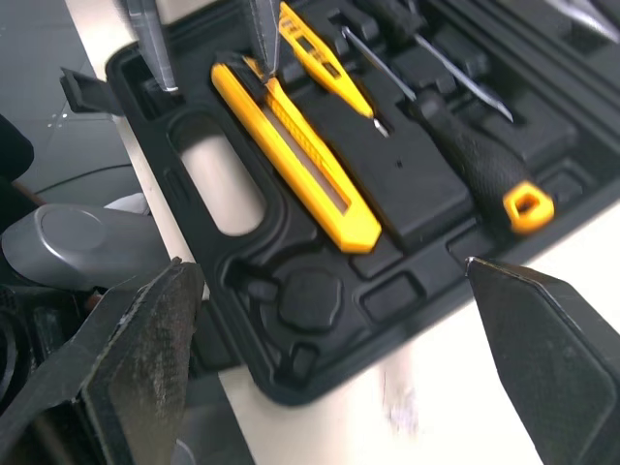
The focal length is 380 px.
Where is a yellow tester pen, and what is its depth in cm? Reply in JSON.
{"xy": [352, 227], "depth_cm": 16.8}
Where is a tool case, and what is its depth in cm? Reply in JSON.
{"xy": [308, 312], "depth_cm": 15.7}
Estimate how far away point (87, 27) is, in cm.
28.7
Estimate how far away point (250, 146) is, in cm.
19.6
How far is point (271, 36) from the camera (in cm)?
16.0
